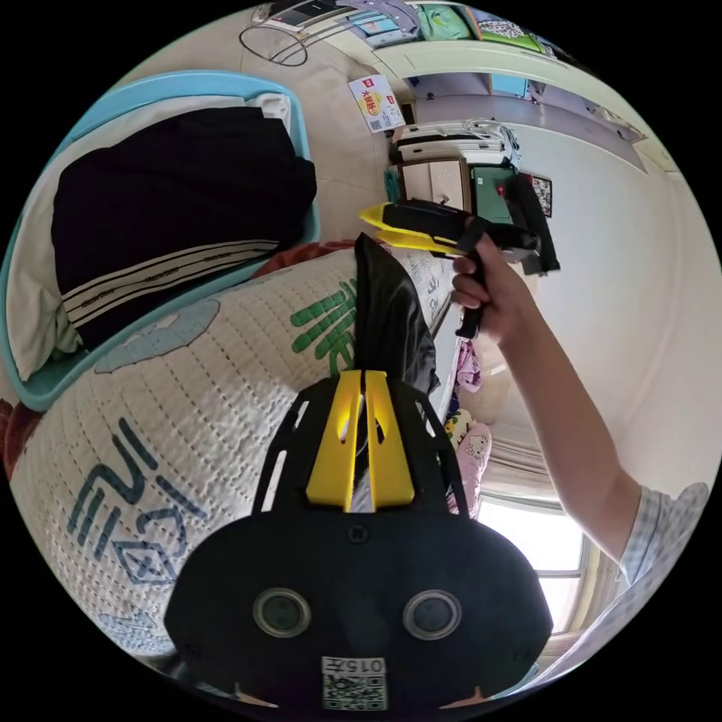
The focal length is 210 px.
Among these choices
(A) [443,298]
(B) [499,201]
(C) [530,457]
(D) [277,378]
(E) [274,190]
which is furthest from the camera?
(C) [530,457]

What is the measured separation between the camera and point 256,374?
11.0 cm

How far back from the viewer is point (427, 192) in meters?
0.938

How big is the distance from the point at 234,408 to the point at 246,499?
0.178 feet

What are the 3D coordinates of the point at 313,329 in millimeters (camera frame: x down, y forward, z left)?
(-29, 149, 36)

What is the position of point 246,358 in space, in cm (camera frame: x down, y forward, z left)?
(-0.6, 10.8, 6.5)

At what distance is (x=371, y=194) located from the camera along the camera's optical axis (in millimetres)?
908

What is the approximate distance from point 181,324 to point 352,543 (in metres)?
0.135

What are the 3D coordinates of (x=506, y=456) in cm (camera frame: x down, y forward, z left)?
(88.7, 173.6, -146.4)

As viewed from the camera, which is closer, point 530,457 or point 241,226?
point 241,226

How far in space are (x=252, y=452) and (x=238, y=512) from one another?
1.49 inches

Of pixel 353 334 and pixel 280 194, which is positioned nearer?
pixel 353 334

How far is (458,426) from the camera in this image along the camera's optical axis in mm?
1589

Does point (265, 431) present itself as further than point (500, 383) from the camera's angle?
No

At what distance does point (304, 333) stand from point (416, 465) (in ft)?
0.366

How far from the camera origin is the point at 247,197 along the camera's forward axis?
7.76 inches

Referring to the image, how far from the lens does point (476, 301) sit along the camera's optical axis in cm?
19.7

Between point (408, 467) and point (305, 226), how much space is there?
1.308ft

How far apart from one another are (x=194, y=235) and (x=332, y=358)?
0.228 meters

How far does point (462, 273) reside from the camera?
0.191 metres

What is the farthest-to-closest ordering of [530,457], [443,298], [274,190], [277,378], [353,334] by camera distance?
[530,457]
[443,298]
[274,190]
[353,334]
[277,378]

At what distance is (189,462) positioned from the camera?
73mm

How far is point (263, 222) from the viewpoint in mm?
241
